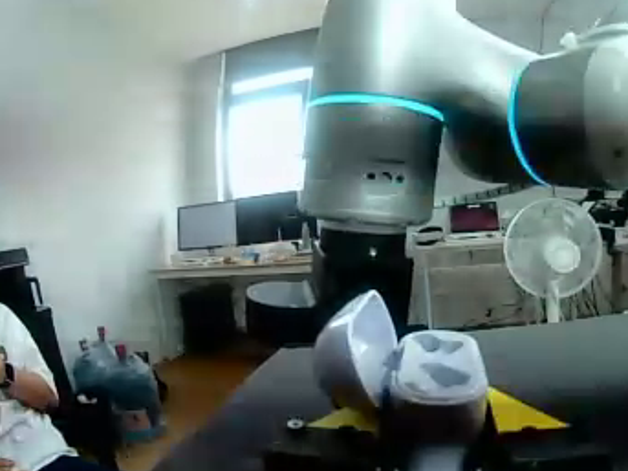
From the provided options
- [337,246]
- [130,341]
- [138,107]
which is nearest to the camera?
[337,246]

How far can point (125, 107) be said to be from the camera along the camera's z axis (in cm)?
256.6

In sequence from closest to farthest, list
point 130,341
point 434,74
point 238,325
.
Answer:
1. point 434,74
2. point 130,341
3. point 238,325

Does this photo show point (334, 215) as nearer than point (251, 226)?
Yes

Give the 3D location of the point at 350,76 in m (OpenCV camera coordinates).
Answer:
(0.018, -0.097, 0.223)

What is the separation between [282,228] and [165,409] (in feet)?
4.751

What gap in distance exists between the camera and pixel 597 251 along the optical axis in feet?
3.173

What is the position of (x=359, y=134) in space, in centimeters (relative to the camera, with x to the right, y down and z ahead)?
(2.5, -6.0, 22.4)

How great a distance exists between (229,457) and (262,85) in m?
3.234

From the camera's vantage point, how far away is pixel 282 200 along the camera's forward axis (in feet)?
8.974

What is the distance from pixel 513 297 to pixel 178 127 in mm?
3012

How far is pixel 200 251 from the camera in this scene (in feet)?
9.801

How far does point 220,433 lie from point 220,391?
1.987 metres

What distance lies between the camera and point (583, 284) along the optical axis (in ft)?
3.238

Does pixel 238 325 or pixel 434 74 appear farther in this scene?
pixel 238 325

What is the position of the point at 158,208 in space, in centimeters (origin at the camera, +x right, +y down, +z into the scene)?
(-126.8, -21.7, 291.6)

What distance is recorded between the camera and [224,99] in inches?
131.03

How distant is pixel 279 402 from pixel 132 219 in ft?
8.451

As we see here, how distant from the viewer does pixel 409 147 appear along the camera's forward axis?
0.226 m

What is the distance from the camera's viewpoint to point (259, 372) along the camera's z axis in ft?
1.938

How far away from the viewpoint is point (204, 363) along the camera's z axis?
8.866 ft

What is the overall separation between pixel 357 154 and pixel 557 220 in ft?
3.599

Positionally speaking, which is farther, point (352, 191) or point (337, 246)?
point (337, 246)
